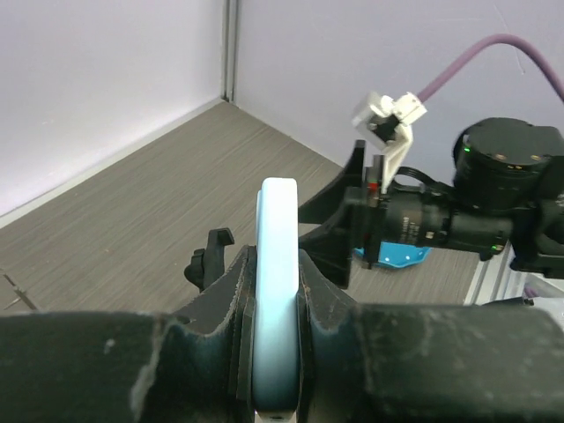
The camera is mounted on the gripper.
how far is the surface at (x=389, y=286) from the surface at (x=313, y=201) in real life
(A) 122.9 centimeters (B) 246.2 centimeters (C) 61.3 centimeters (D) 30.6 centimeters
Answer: D
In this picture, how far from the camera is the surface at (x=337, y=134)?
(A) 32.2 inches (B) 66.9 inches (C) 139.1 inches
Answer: A
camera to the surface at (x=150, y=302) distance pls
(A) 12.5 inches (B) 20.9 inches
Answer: B
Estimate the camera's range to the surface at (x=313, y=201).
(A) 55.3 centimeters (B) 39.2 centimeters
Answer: B
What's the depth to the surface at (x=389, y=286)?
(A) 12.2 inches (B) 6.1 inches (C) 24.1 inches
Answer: C
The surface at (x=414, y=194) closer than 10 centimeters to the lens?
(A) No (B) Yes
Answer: A
